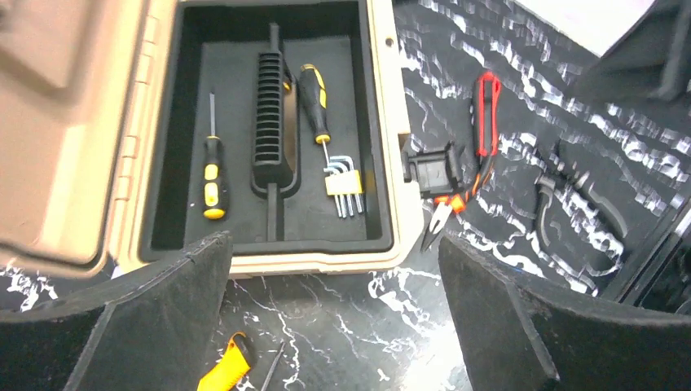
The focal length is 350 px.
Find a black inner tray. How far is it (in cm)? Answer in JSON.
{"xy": [222, 32], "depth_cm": 39.7}
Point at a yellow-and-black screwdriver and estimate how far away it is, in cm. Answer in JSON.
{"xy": [310, 83], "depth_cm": 36.3}
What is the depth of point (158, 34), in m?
0.350
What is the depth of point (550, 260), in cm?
45.2
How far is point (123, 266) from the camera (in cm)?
27.3
